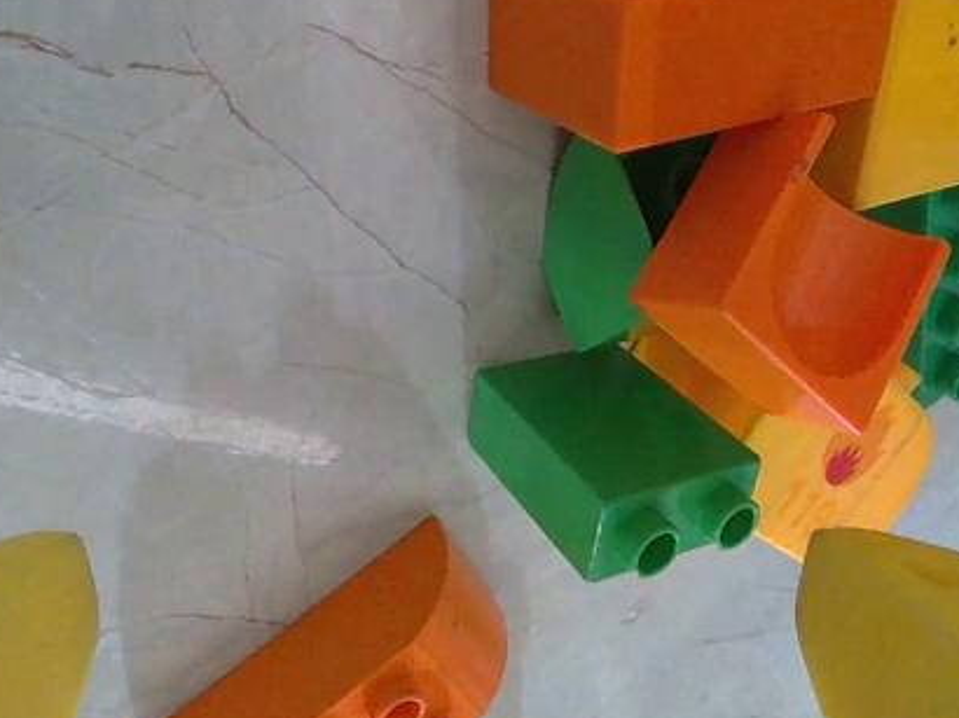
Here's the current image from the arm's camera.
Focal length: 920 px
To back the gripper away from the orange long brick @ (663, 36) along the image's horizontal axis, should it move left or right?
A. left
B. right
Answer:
A.
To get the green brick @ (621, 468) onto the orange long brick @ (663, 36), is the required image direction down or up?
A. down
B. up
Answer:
B.
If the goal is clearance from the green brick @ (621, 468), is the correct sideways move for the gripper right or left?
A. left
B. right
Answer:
A.
